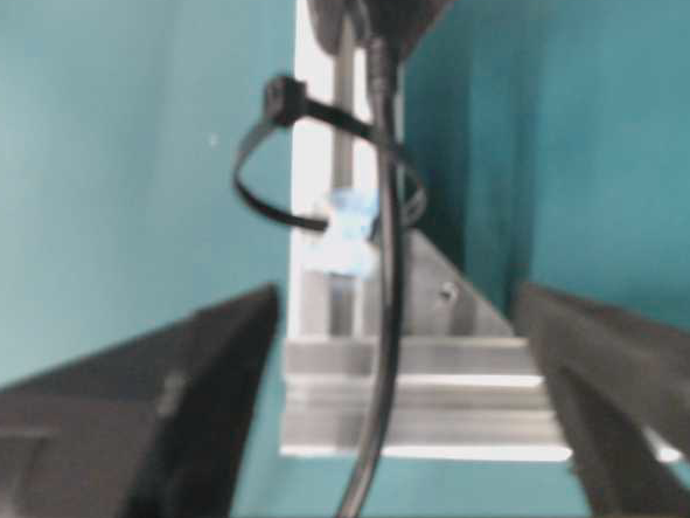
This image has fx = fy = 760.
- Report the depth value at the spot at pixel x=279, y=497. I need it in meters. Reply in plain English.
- The depth of the spot at pixel x=279, y=497 is 0.213m.
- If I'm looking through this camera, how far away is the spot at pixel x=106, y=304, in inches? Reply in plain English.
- Seen from the camera, the spot at pixel x=106, y=304 lies at a depth of 8.9in.
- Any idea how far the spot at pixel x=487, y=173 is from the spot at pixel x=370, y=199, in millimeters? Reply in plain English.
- The distance from the spot at pixel x=487, y=173 to the spot at pixel x=370, y=199 is 54mm.
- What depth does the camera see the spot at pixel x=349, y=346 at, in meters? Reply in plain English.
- In camera coordinates, the spot at pixel x=349, y=346 has a depth of 0.193m.
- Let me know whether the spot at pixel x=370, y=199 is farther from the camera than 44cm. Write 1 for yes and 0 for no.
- 0
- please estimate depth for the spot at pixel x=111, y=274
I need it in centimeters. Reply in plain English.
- Seen from the camera, the spot at pixel x=111, y=274 lies at a depth of 22.9cm.
